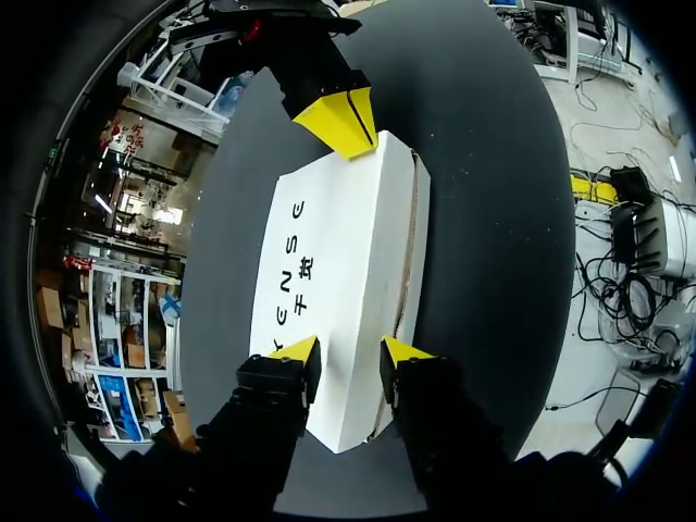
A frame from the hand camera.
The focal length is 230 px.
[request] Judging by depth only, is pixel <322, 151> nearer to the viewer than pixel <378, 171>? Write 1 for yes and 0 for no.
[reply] 0
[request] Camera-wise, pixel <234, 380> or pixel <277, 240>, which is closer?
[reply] pixel <277, 240>
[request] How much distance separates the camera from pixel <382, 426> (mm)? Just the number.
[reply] 118
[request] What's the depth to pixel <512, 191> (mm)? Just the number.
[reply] 126
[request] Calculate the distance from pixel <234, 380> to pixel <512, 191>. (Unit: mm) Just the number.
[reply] 401
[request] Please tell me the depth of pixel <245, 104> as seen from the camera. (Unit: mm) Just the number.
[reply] 474
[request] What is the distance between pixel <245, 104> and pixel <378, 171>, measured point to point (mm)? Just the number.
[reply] 584
